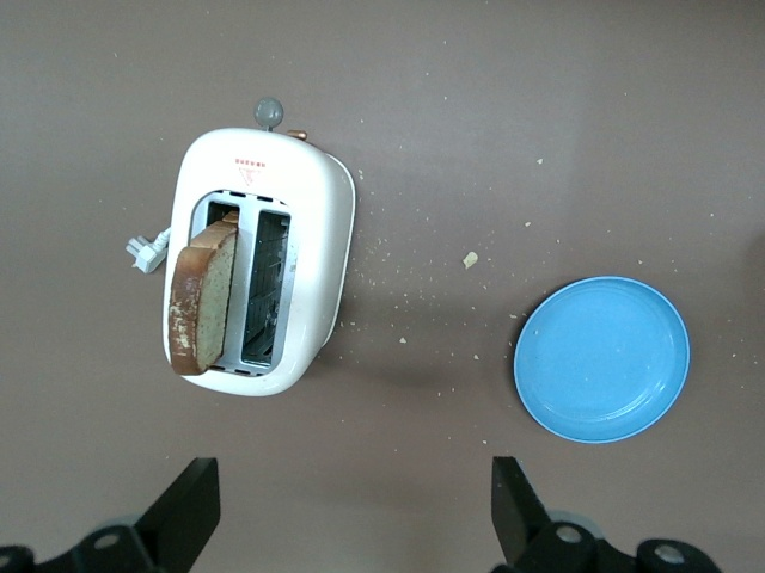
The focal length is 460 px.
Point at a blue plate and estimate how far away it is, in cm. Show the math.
Pixel: (601, 358)
Edge pixels: (513, 359), (690, 359)
Span in the image = 690 - 513 = 177 px
Real span ≈ 19.8 cm
Depth = focal length · real span / span in the image = 460 · 19.8 / 177 = 51.5 cm
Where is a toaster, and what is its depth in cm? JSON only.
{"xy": [269, 275], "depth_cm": 42.5}
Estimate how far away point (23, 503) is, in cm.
59.9
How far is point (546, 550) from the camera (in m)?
0.098
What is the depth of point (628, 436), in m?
0.530
